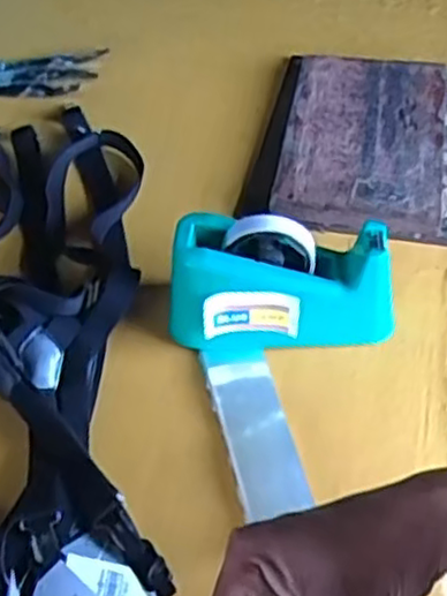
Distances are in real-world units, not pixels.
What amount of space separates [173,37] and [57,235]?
0.37 meters

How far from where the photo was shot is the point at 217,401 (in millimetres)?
677

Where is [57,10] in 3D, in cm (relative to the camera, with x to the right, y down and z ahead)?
(-23.1, -40.0, 108.9)

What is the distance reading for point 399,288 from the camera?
0.74m

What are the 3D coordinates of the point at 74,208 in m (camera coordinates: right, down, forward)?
(-0.162, -0.098, 0.852)

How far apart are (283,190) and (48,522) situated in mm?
415

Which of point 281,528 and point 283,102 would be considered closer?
point 281,528

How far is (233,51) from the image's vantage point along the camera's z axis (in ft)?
3.37

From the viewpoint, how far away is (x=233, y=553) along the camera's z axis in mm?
347

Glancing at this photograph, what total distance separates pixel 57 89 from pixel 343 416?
57.5 centimetres

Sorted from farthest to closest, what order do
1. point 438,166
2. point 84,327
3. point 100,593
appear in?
point 438,166, point 84,327, point 100,593

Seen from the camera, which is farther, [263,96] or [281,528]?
[263,96]

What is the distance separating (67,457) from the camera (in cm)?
64.6

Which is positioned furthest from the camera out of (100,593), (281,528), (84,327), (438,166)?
(438,166)

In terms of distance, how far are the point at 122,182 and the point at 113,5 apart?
1.117 feet

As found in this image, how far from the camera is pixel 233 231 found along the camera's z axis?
668 mm

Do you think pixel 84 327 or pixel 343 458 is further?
pixel 84 327

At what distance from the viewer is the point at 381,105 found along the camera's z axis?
34.67 inches

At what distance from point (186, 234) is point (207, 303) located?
0.06 m

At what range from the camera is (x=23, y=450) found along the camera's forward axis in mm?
649

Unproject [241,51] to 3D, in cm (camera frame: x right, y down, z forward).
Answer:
(2.4, -32.9, 103.2)

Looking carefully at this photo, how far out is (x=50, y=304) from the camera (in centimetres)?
69.3

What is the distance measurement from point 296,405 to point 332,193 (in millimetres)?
243
